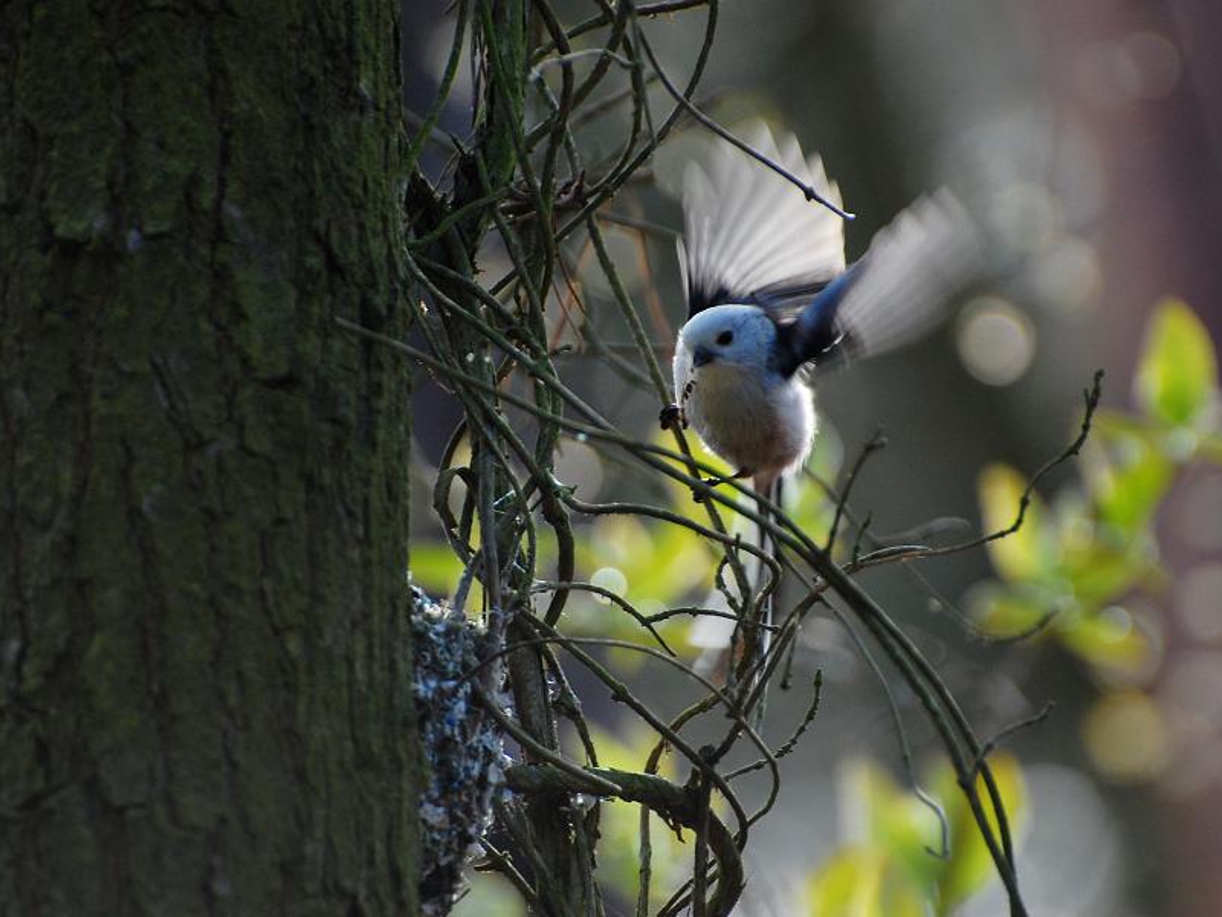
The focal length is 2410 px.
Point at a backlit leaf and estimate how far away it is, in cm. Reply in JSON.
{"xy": [1176, 366], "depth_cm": 69.6}
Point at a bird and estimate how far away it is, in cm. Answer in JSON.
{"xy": [790, 311], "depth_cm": 65.8}
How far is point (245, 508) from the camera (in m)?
0.43
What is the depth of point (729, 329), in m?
0.62
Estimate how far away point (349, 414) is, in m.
0.44
